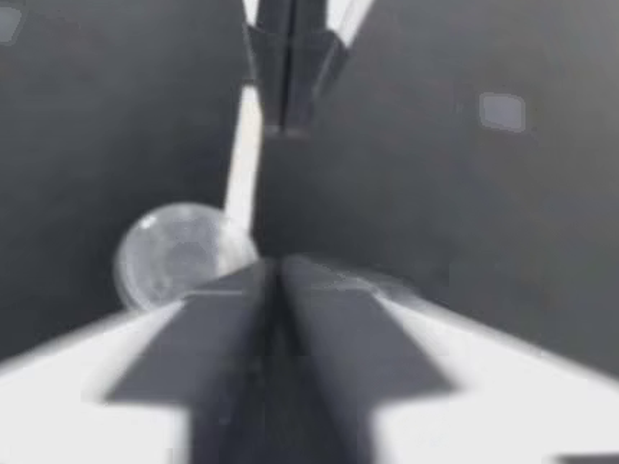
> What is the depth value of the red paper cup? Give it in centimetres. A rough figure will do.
I can't answer that: there isn't a red paper cup in the photo.
> Point to the cup, then give the depth in centimetres.
column 183, row 257, 30 cm
